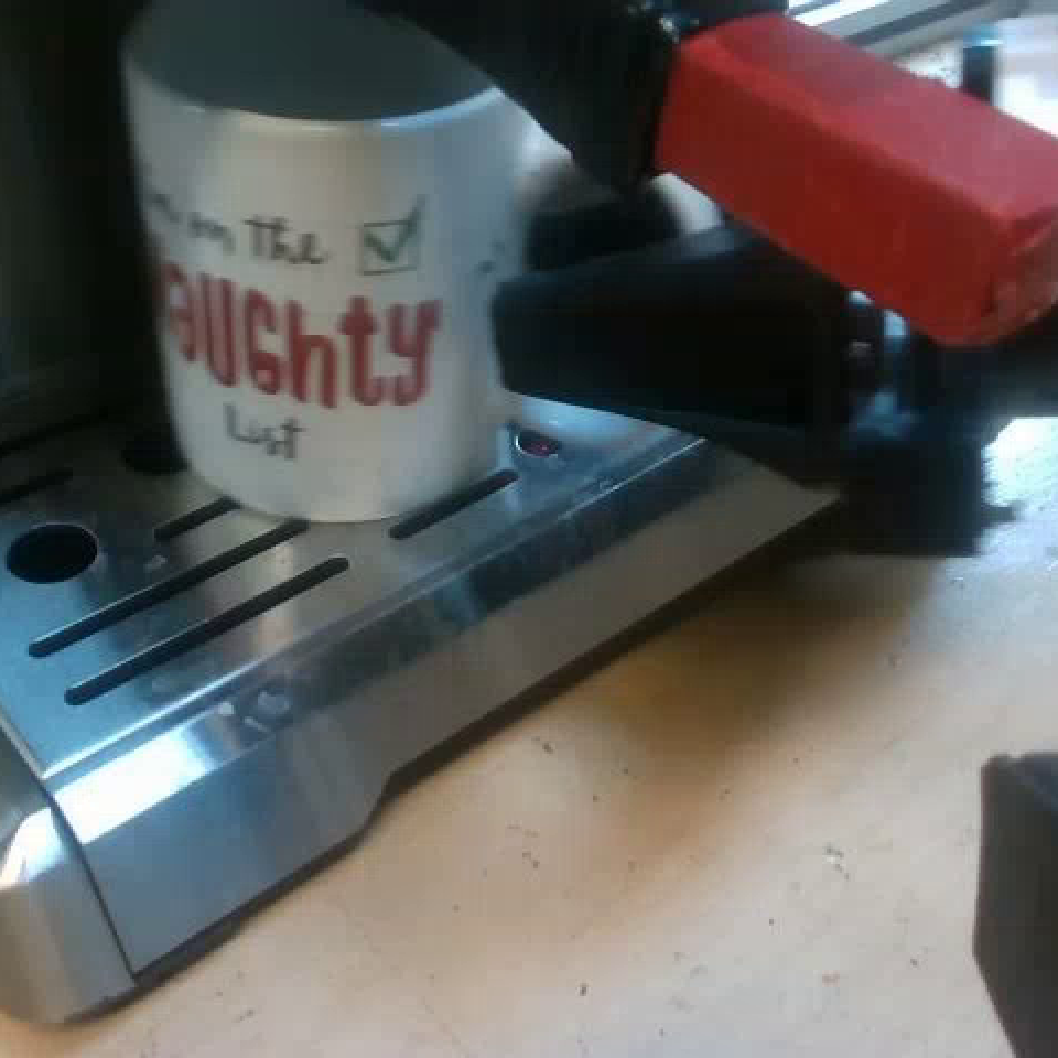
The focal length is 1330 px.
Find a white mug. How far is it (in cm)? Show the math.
Pixel: (307, 289)
Opposite edges: (155, 261), (519, 261)
Size in pixels = 519 − 155 = 364 px
Real size ≈ 7.2 cm
Depth = focal length × real size ÷ size in pixels = 1330 × 7.2 ÷ 364 = 26.3 cm
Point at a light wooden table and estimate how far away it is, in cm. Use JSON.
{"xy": [704, 838], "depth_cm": 30.5}
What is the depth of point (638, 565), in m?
0.315
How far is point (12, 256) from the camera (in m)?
0.303
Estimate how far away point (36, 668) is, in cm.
26.2
